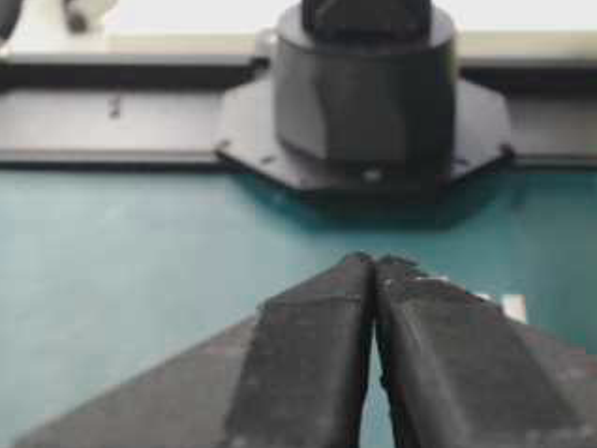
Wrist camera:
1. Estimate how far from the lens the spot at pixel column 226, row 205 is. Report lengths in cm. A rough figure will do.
Roughly 79 cm from the viewpoint.
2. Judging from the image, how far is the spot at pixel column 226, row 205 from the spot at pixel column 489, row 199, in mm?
Close to 171 mm.
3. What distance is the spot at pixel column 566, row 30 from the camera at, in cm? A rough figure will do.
Somewhere near 110 cm.
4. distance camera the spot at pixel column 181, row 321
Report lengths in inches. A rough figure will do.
Looks like 26 in.
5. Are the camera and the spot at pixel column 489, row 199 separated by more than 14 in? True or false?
True
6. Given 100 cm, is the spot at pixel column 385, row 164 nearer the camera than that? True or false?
True
